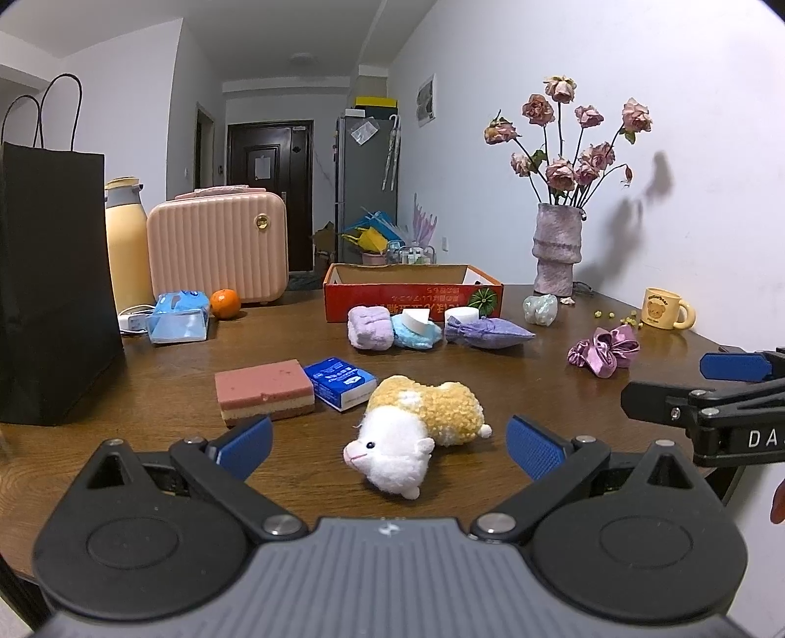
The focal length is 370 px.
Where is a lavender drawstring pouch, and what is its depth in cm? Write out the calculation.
Pixel: (486, 333)
Opposite edges: (445, 334), (534, 334)
Apparent size = 534 - 445 = 89 px
True size ≈ 13.3 cm
Depth = focal length * true size / apparent size = 370 * 13.3 / 89 = 55.3 cm
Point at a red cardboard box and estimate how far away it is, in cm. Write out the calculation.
Pixel: (411, 295)
Opposite edges: (322, 292), (502, 296)
Apparent size = sqrt((502 - 322)^2 + (296 - 292)^2) = 180 px
True size ≈ 32.7 cm
Depth = focal length * true size / apparent size = 370 * 32.7 / 180 = 67.2 cm
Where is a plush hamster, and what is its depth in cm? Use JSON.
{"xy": [417, 436], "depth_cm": 26.6}
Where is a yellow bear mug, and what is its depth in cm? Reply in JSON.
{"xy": [664, 306], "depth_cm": 64.6}
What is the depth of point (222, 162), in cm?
410.1
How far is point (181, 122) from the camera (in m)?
2.447
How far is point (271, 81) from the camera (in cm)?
376.4
